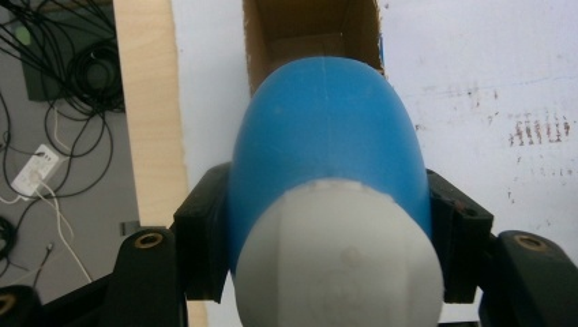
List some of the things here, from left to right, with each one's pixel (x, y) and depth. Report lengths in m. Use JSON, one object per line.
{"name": "black cable", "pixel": [7, 232], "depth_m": 1.173}
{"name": "white power strip", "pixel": [42, 165], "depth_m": 1.144}
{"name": "black cable", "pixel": [79, 117], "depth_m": 1.123}
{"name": "cardboard box", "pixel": [278, 33], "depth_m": 0.353}

